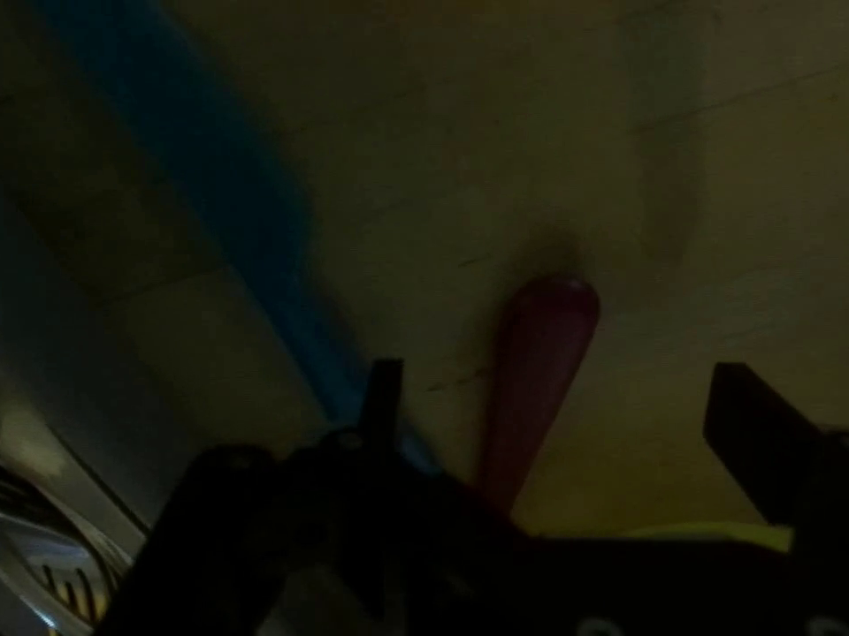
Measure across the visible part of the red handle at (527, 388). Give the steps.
Physical span ~ 2.2 cm
Opposite edges: (490, 372), (561, 404)
Span in the image = sqrt((561 - 490)**2 + (404 - 372)**2) = 78 px
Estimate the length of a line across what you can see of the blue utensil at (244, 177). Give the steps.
Physical span ~ 2.3 cm
Opposite edges: (195, 212), (277, 154)
Span in the image = sqrt((277 - 195)**2 + (212 - 154)**2) = 100 px
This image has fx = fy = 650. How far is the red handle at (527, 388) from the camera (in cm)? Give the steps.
Distance from the camera = focal length * physical span / span in the image = 650 * 2.2 / 78 = 18.3 cm
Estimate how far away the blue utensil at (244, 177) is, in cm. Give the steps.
Distance from the camera = focal length * physical span / span in the image = 650 * 2.3 / 100 = 14.9 cm
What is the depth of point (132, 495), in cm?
12.9
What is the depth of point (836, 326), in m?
0.17
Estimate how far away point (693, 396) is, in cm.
18.7
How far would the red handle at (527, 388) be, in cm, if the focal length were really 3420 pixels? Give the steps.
Distance from the camera = focal length * physical span / span in the image = 3420 * 2.2 / 78 = 96.5 cm
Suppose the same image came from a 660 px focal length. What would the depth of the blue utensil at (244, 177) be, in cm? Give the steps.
Distance from the camera = focal length * physical span / span in the image = 660 * 2.3 / 100 = 15.2 cm
